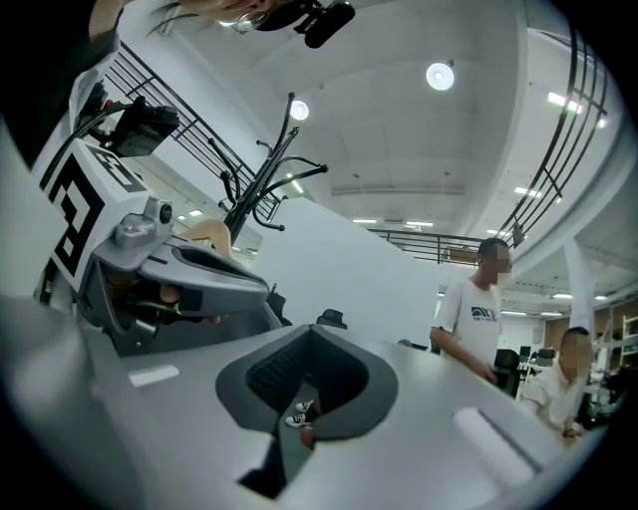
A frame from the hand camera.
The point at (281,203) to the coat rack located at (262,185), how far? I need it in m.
The real-world distance between the point at (281,203) and the coat rack located at (262,185) is approximately 4.06 meters.

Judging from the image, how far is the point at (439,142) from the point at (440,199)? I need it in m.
A straight line from the point at (439,142) to the point at (440,199) would be 2.05 meters long.

